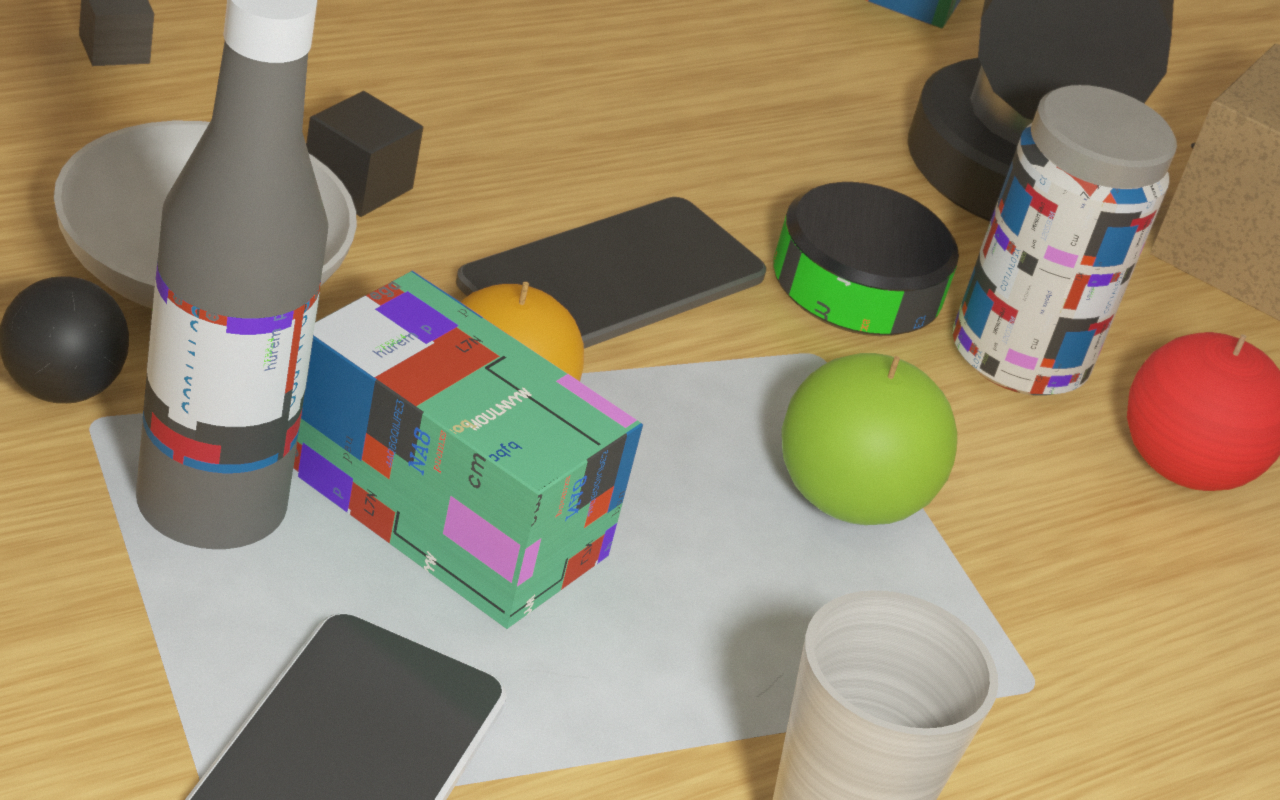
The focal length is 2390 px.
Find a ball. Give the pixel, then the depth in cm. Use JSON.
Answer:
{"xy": [63, 339], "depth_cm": 94.4}

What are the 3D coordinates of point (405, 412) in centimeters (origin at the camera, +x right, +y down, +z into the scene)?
(-9.0, 0.5, 91.3)

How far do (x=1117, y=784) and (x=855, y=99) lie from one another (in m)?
0.486

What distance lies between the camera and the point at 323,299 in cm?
106.7

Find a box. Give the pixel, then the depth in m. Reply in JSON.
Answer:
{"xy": [462, 447], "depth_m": 0.900}

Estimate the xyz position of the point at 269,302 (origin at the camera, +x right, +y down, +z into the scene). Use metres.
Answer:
(-0.133, -0.035, 0.859)

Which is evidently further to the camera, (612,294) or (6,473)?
(612,294)

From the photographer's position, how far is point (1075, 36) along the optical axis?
1164 millimetres

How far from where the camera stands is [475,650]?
36.10 inches

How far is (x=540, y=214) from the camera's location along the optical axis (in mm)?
1152

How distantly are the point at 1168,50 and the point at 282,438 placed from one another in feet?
1.639

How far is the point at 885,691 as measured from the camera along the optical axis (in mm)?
856

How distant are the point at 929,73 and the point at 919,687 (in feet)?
1.861

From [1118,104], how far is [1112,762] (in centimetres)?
30.7

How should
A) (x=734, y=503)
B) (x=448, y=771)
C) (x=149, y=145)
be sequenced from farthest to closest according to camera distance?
(x=149, y=145)
(x=734, y=503)
(x=448, y=771)

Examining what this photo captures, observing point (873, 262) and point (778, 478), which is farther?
point (873, 262)

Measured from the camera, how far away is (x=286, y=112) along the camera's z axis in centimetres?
82.7

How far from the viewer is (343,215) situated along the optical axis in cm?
106.9

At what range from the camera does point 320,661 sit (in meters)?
0.885
